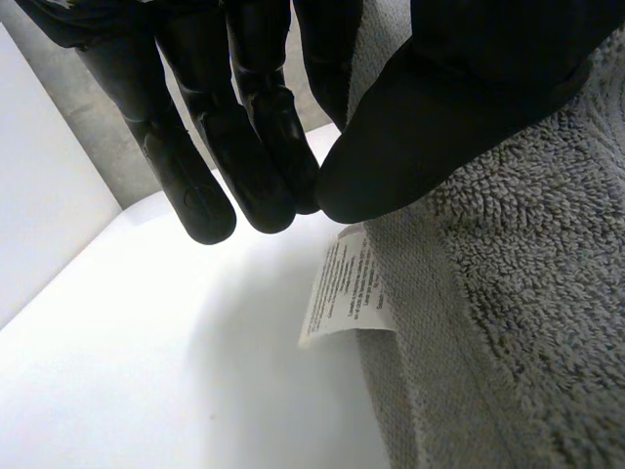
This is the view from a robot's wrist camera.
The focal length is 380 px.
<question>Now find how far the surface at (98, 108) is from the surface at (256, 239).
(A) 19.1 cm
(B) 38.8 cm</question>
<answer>(B) 38.8 cm</answer>
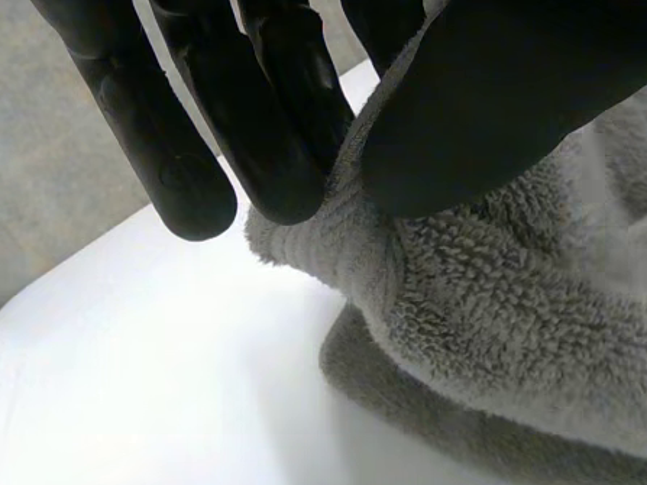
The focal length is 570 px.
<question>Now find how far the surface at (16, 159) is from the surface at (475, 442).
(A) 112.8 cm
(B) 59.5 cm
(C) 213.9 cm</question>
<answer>(B) 59.5 cm</answer>
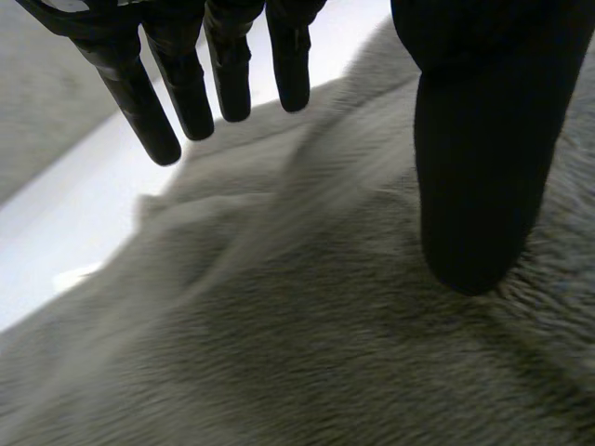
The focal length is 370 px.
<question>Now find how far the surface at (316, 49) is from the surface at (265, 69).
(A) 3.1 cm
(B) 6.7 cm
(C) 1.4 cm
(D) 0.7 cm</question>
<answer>(B) 6.7 cm</answer>
